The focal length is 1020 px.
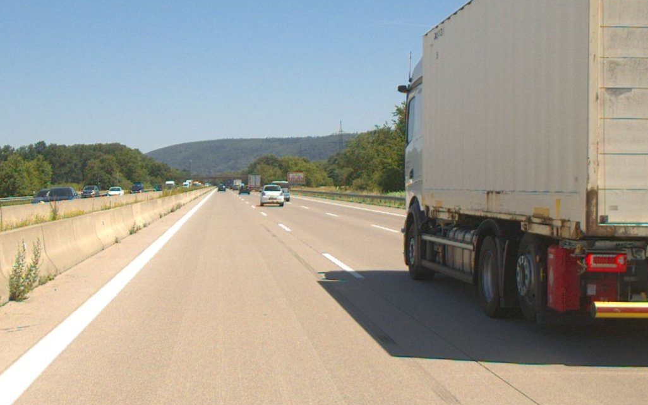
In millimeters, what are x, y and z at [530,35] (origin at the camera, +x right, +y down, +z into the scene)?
(2144, -1657, 10798)

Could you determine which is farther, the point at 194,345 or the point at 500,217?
the point at 500,217

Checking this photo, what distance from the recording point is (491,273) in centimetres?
1283

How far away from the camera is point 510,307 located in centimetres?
1170

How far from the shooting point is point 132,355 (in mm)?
9077

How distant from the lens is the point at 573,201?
9579 mm

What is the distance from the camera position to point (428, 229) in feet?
53.6

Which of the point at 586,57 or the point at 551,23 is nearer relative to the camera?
the point at 586,57

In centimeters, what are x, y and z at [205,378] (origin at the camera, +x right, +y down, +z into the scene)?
(-93, 132, 802)

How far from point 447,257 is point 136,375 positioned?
7974 millimetres

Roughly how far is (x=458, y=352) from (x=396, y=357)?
69 centimetres

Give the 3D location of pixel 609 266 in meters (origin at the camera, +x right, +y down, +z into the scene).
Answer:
(2.47, 0.53, 9.08)

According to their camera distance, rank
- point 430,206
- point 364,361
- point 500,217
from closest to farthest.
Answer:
point 364,361
point 500,217
point 430,206

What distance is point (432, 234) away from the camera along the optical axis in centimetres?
1574

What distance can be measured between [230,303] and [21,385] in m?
5.64

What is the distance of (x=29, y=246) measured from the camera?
15.2 m

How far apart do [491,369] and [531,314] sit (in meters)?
2.44

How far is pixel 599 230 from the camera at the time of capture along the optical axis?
8983 mm

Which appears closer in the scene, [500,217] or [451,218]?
[500,217]

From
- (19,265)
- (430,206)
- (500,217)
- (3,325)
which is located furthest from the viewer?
(430,206)

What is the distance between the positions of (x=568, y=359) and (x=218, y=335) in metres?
3.42

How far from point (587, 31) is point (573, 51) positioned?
43 cm

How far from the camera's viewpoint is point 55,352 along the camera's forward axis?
360 inches
